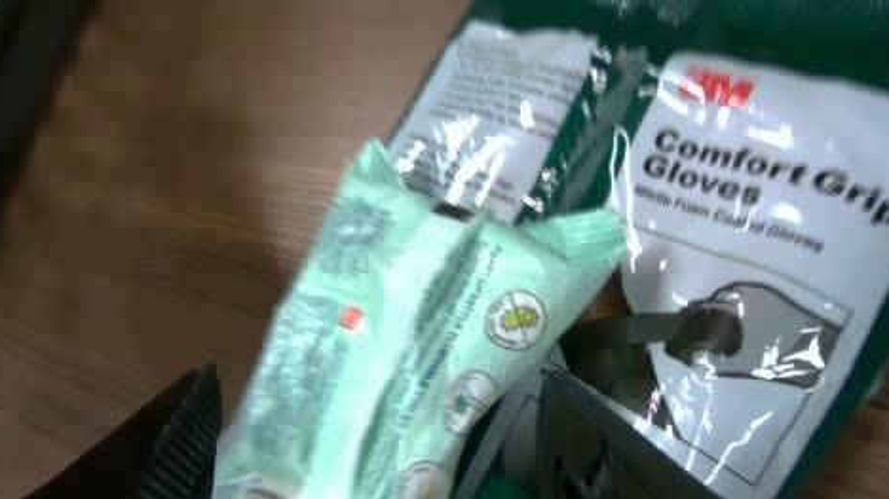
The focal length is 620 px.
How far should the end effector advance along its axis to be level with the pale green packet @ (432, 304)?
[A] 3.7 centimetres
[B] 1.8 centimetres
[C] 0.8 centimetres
[A]
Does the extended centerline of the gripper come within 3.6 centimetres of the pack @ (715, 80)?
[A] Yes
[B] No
[B]
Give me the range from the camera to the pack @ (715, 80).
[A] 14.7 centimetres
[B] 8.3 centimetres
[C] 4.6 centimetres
[A]
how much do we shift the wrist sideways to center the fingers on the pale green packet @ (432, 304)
Right: 1.2 centimetres.
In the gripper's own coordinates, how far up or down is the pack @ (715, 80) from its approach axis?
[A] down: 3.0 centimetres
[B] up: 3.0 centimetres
[B]
